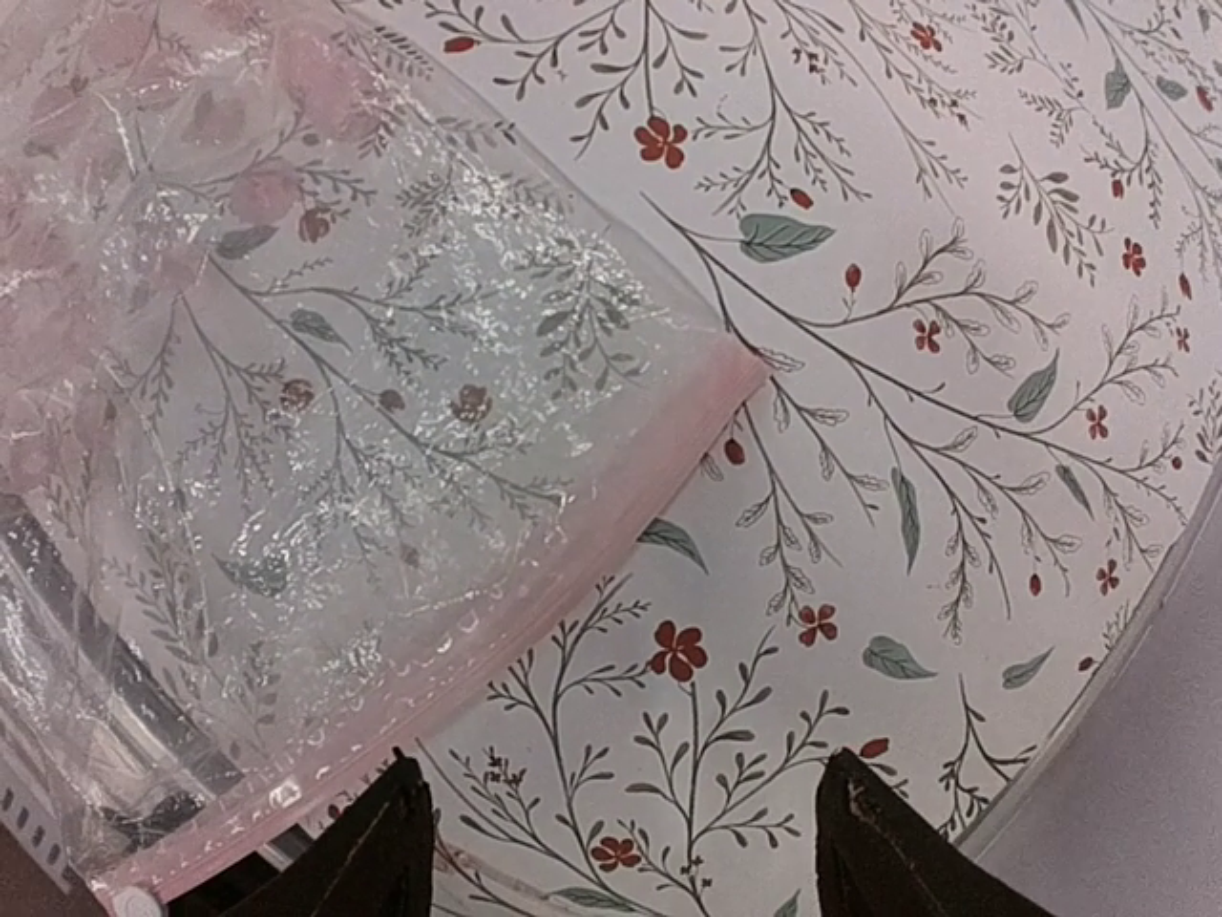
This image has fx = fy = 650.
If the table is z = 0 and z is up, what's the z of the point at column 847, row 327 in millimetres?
0 millimetres

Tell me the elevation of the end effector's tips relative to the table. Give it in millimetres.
100 millimetres

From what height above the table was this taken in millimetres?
193 millimetres

